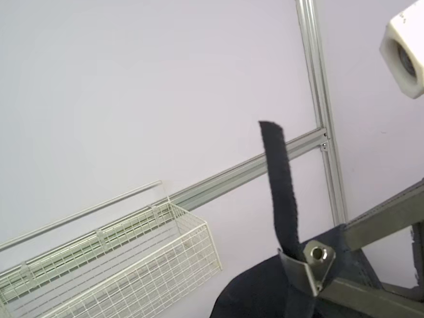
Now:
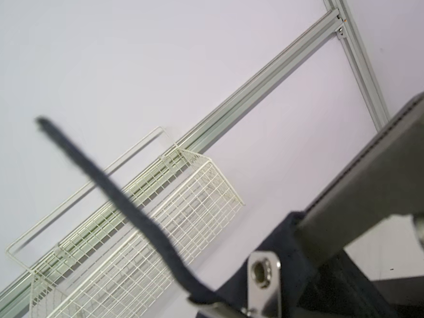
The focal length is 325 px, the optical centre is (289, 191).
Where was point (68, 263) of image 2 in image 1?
[29, 284]
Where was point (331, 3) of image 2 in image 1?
[322, 123]
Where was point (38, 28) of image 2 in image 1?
[89, 73]
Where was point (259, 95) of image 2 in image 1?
[249, 177]
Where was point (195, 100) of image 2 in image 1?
[196, 166]
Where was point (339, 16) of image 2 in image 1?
[326, 134]
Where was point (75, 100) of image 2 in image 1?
[95, 137]
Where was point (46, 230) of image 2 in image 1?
[20, 246]
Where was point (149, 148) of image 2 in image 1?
[143, 195]
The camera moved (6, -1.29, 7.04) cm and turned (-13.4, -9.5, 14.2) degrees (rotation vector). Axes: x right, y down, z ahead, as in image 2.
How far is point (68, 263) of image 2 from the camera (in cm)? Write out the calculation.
Same point in image 1: (29, 284)
Lens distortion: small, but non-square pixels can throw off triangulation
Depth ≈ 47.6 cm
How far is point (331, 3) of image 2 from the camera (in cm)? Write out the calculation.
Same point in image 1: (322, 123)
Lens distortion: small, but non-square pixels can throw off triangulation
Depth ≈ 68.2 cm
